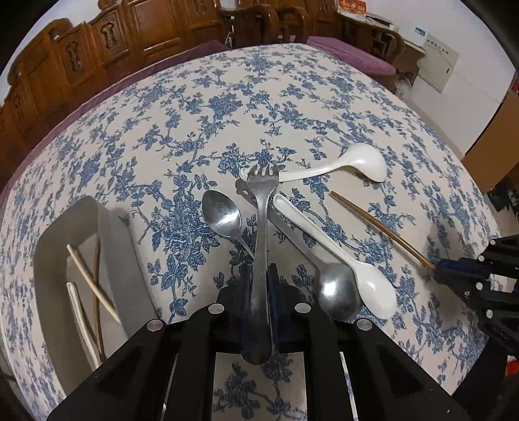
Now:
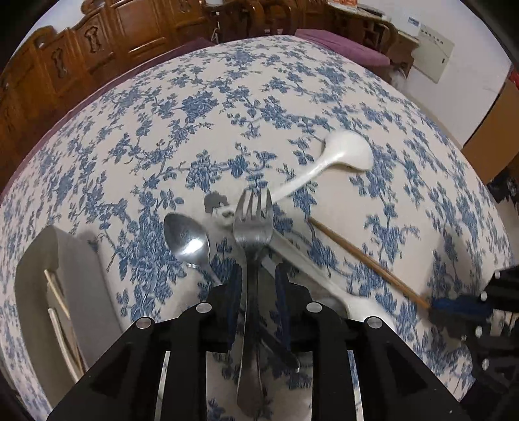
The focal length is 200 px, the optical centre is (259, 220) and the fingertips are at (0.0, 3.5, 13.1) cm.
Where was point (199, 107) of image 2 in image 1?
[226, 106]
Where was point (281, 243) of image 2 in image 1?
[301, 218]
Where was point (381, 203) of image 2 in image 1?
[382, 194]
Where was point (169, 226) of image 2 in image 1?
[207, 202]
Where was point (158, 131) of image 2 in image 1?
[188, 125]
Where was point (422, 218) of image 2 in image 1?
[417, 209]
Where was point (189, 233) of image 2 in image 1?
[224, 209]
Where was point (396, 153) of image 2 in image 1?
[395, 154]
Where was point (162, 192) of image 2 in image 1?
[196, 175]
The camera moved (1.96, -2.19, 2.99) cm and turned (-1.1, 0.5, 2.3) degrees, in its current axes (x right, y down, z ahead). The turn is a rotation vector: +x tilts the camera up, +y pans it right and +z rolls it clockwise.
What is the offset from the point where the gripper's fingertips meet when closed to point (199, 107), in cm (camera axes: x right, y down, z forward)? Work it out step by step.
In image 1: (226, 106)
Lens distortion: too large to triangulate
Depth ≈ 22.0 cm
Right of the camera ≈ -7.6 cm
Down from the camera ≈ -14.6 cm
From the fingertips = (right, down, depth) - fingertips = (-7.6, -14.6, 22.0) - (0.0, 3.5, 13.1) = (-7.6, -18.1, 8.9) cm
Between the fingers? no
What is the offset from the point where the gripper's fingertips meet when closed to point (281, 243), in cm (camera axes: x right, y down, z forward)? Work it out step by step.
In image 1: (301, 218)
Lens distortion: small
With the camera's turn undone = (301, 218) rotated by (1.1, -0.5, -2.3) degrees = (299, 213)
Disparity in y = 213 - 243 = -30 px
Pixels from centre = 213 - 220 = -7 px
Depth = (focal length × move down - pixels from centre × move ahead) / disparity = (200 × (-2.19) - (-7) × 2.99) / (-30) = (-438 - (-20.93)) / (-30) = -417.07 / (-30) = 13.9 cm
Right of the camera = (x - centre x) × depth / focal length = (281 - 259) × 13.9 / 200 = 1.5 cm
Down from the camera = (y - centre y) × depth / focal length = (243 - 220) × 13.9 / 200 = 1.6 cm
From the fingertips = (right, down, depth) - fingertips = (1.5, 1.6, 13.9) - (0.0, 3.5, 13.1) = (1.5, -1.9, 0.8) cm
Between the fingers? maybe
